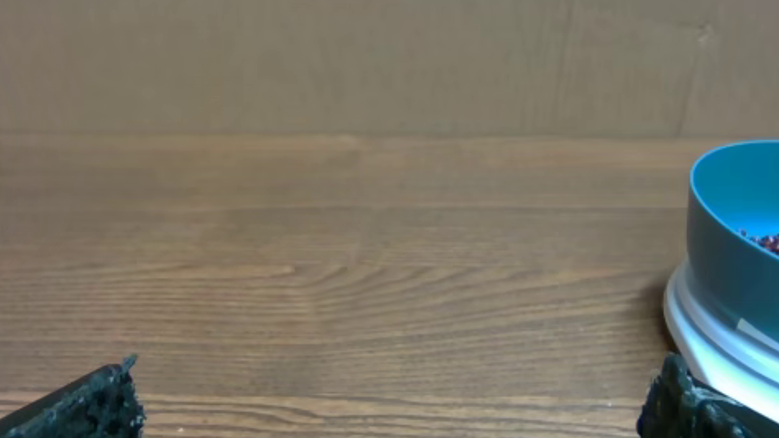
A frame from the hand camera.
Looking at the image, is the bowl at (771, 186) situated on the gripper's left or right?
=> right
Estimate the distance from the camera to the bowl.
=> 35.0 cm
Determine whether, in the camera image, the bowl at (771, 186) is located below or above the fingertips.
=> above
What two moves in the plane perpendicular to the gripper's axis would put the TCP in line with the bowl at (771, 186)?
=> right: 24.5 cm, then down: 7.0 cm
